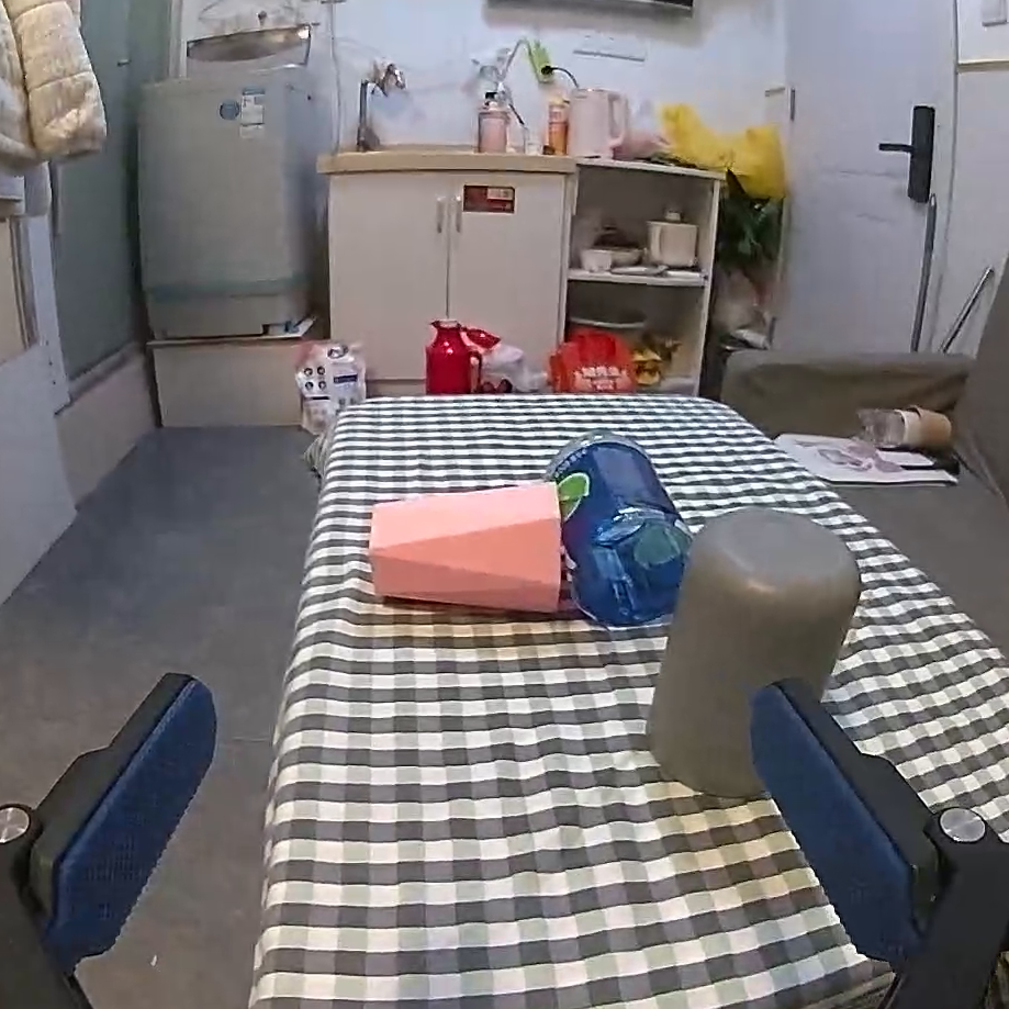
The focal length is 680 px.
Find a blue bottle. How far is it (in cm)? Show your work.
Pixel: (625, 540)
Opposite edges: (562, 541), (678, 517)
Size in the image = √((678 - 562)² + (541 - 517)²) = 118 px
Real size ≈ 6.0 cm
Distance = focal length × real size / size in the image = 680 × 6.0 / 118 = 34.6 cm
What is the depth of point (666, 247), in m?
2.051
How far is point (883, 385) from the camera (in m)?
1.127
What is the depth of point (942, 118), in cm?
116.1
